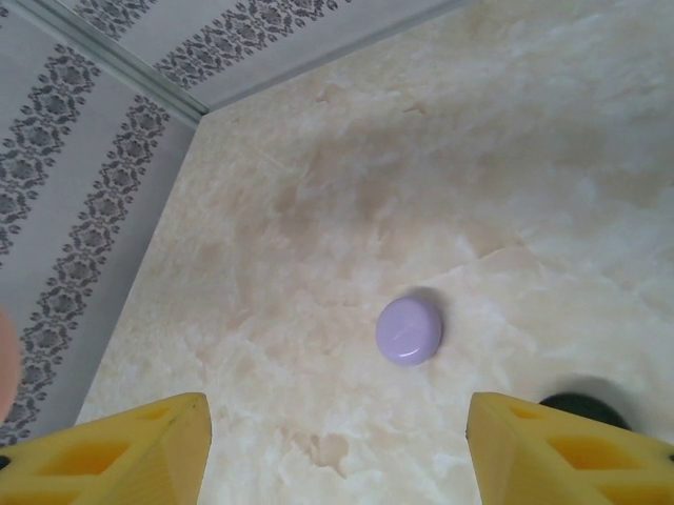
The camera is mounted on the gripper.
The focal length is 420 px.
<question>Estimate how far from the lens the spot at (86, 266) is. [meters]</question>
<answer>0.711</answer>
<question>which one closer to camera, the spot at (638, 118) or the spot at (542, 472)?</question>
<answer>spot at (542, 472)</answer>
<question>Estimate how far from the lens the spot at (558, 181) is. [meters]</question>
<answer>0.274</answer>
